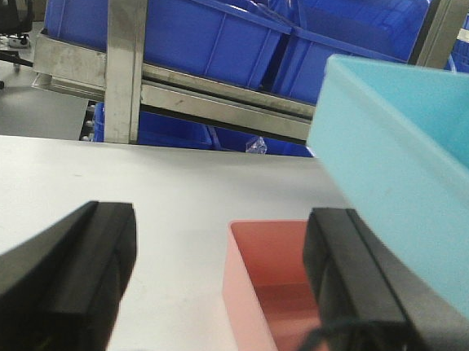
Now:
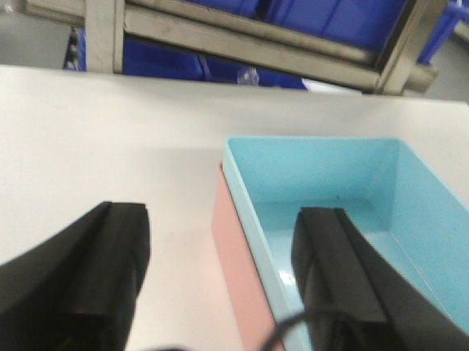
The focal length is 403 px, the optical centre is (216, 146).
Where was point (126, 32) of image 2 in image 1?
[142, 105]
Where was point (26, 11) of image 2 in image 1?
[50, 87]
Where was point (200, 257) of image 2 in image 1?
[213, 323]
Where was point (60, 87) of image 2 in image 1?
[78, 156]
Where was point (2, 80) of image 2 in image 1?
[24, 150]
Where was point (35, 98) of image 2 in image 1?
[54, 166]
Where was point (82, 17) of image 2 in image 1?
[102, 91]
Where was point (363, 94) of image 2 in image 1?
hidden
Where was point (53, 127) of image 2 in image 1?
[70, 193]
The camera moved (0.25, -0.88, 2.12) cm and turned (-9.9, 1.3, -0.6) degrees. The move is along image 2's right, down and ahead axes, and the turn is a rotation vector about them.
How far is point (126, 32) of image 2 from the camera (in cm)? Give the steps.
In image 1: (142, 105)
Lens distortion: small
Corrected for the turn = (142, 105) rotated by (9.9, -1.3, 0.6) degrees = (131, 31)
Shift in x = 131 - 126 = 5 px, too small to triangulate
Depth by eye: about 70.5 cm
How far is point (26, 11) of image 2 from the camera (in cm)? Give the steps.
In image 1: (50, 87)
Lens distortion: small
Corrected for the turn = (50, 87) rotated by (9.9, -1.3, 0.6) degrees = (33, 10)
Shift in x = 33 - 26 = 7 px, too small to triangulate
Depth by eye: about 67.9 cm
